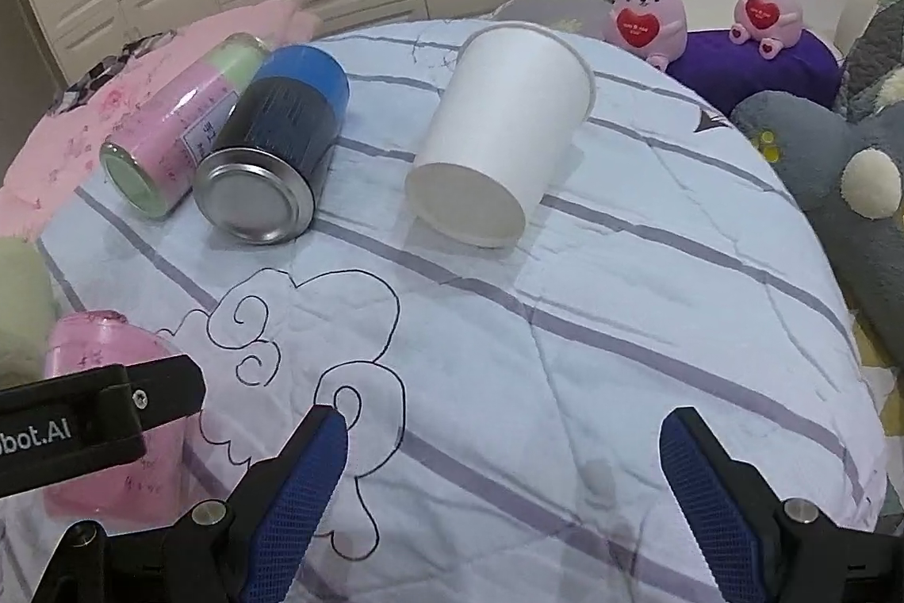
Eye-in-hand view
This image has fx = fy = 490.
If you covered the half of the photo that does show the pink-labelled jar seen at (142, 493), which half would stay visible, right or left?
Answer:
right
Would a robot that believes the grey plush toy is further left than the pink-labelled jar in this view be mistaken?
Answer:
yes
The arm sets a ruler down so it separates the white paper cup from the grey plush toy. Which side of the ruler is the white paper cup on in the image, right or left?
Answer:
left
If the two objects were slid sideways until they lined up along the camera's line of sight, which would be blocked from view, the white paper cup or the pink-labelled jar?
Answer:
the white paper cup
Comparing closeness to the camera, which of these claims is a mistake: the grey plush toy is nearer or the pink-labelled jar is nearer?
Answer:
the grey plush toy is nearer
